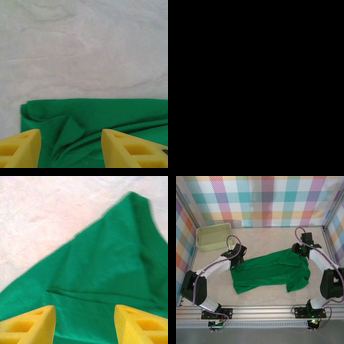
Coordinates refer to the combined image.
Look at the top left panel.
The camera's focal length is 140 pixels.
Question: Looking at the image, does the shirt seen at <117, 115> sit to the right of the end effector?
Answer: Yes.

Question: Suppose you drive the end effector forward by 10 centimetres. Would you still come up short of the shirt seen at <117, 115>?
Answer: No.

